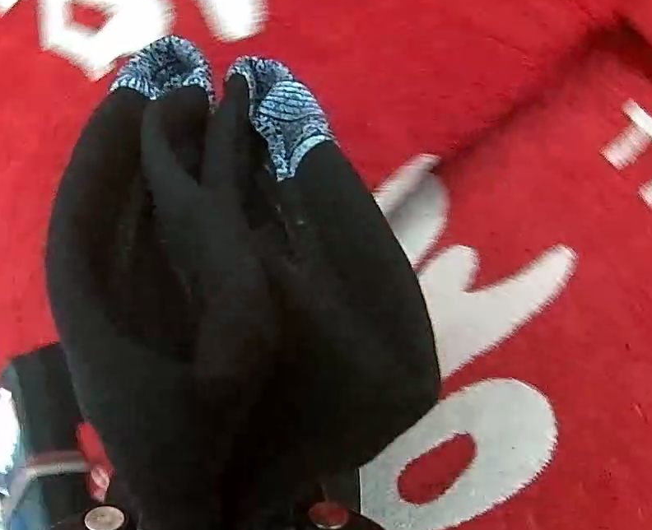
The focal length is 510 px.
1. How far away from the viewer does the spot at <469, 462> sit? A rough figure will do.
Approximately 196 mm.
2. Depth of the spot at <574, 133> from the viewer? A rough figure will do.
Approximately 211 mm.
3. What depth does the camera see the spot at <332, 49> at? A rough figure will do.
Approximately 233 mm.
